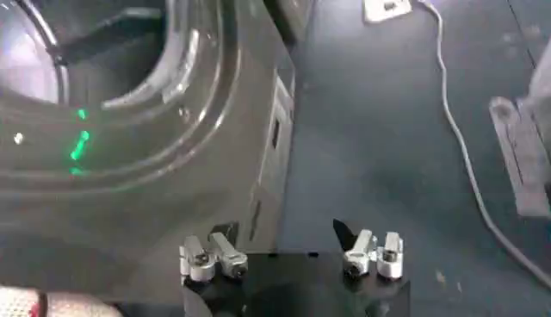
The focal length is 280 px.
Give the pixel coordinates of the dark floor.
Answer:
(387, 129)

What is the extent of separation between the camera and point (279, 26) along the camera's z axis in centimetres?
77.0

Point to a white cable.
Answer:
(461, 146)
